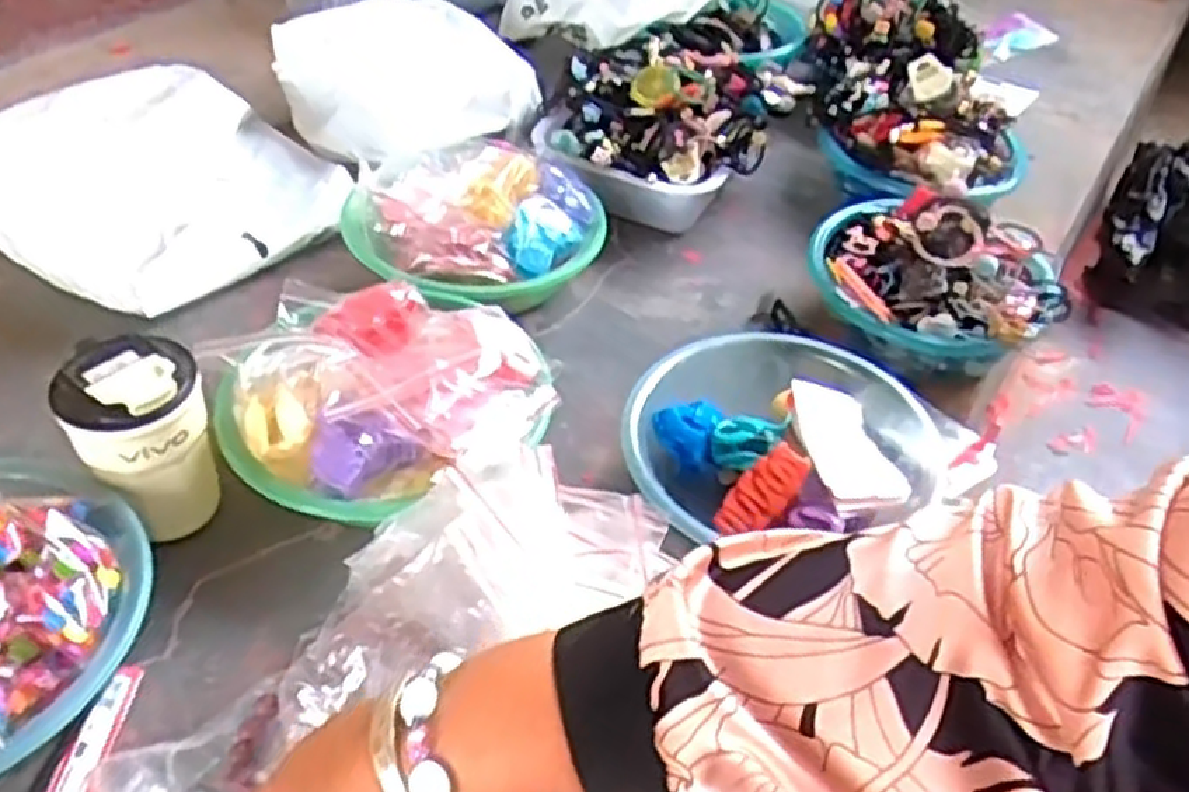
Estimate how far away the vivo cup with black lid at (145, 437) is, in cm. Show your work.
Edges: (153, 334), (153, 541)
Physical span ≈ 14.1 cm
Span in pixels = 541 − 334 = 207 px
Focal length ≈ 990 px
Depth = focal length × physical span ÷ span in pixels = 990 × 14.1 ÷ 207 = 67.4 cm
